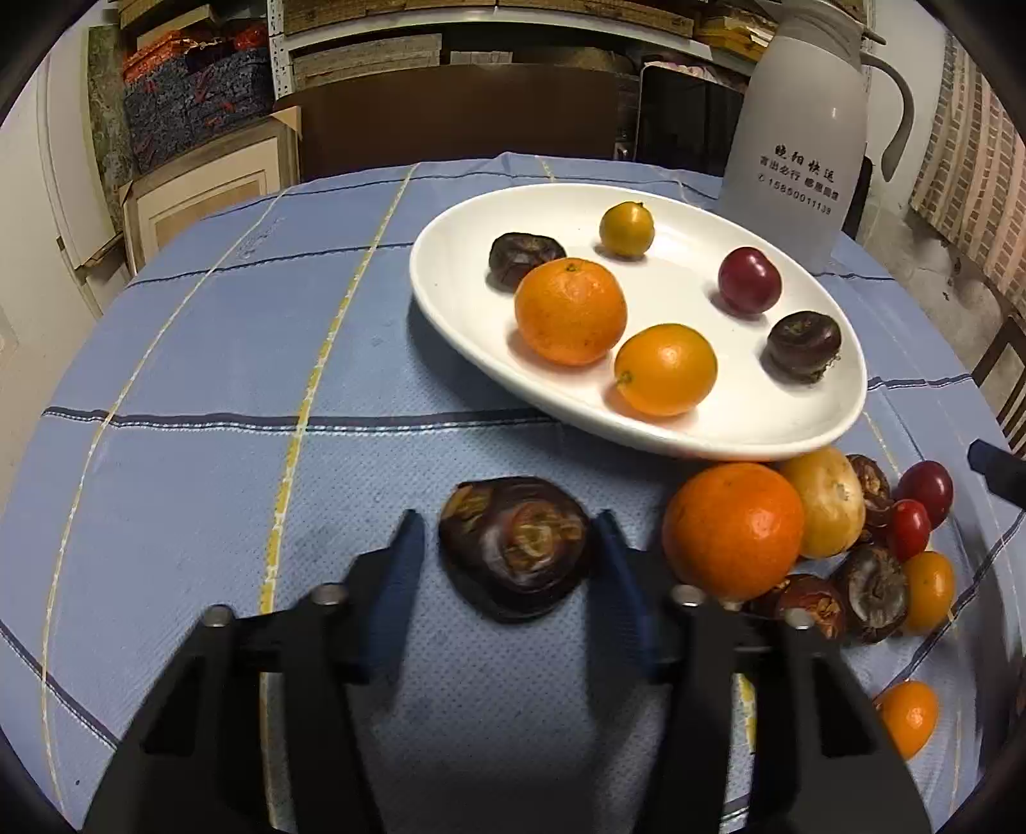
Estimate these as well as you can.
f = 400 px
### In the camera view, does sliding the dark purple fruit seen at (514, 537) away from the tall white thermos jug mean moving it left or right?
left

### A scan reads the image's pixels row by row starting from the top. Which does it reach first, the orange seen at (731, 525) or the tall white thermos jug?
the tall white thermos jug

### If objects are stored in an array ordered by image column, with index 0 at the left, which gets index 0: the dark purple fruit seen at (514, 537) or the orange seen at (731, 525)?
the dark purple fruit

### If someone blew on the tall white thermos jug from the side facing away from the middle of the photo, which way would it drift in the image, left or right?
left

